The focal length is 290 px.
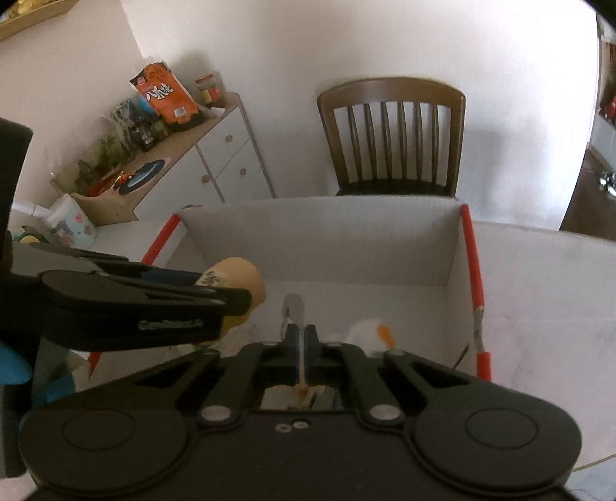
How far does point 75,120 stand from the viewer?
1.912 ft

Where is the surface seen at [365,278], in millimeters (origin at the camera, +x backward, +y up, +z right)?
(-287, -14, 65)

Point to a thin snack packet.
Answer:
(295, 308)

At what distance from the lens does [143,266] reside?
0.579 feet

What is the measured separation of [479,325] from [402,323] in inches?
4.64

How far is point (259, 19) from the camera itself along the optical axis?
0.637 metres

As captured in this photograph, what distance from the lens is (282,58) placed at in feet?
2.426

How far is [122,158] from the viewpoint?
0.708 metres

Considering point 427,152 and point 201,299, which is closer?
point 201,299

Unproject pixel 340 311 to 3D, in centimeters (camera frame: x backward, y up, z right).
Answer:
(-28.2, -4.7, 3.8)

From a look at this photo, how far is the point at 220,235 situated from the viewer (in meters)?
0.288

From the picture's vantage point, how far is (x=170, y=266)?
27.1 cm

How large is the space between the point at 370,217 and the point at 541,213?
1136 millimetres

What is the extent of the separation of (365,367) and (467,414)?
3.5 centimetres

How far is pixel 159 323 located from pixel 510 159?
3.614 ft

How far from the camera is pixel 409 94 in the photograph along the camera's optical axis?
700 mm

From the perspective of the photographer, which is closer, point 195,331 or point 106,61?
point 195,331

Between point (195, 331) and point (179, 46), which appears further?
point (179, 46)
